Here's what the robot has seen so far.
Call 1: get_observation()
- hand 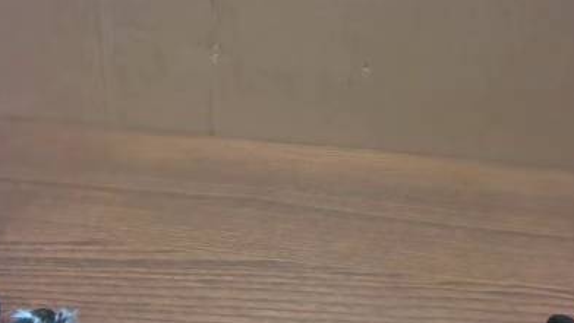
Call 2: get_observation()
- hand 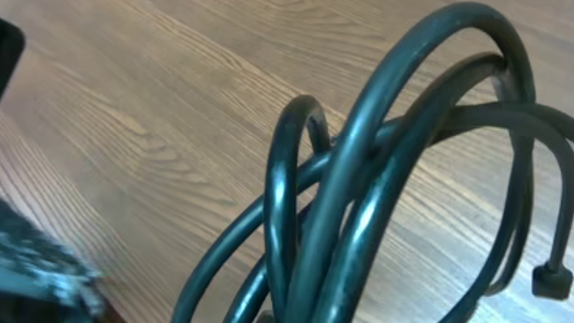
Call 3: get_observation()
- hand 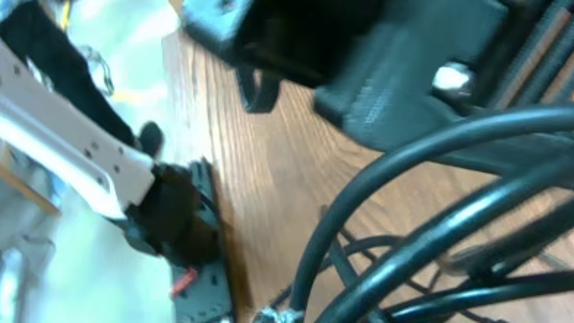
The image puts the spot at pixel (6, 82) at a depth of 383 millimetres.
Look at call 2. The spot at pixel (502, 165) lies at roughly 484 millimetres from the camera.
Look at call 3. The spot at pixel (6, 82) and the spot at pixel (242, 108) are 412 millimetres apart.
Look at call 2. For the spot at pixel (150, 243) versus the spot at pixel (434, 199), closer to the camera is the spot at pixel (434, 199).
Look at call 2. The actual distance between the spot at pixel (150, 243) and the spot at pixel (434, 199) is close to 339 millimetres.
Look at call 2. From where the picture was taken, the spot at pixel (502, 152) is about 490 millimetres away.
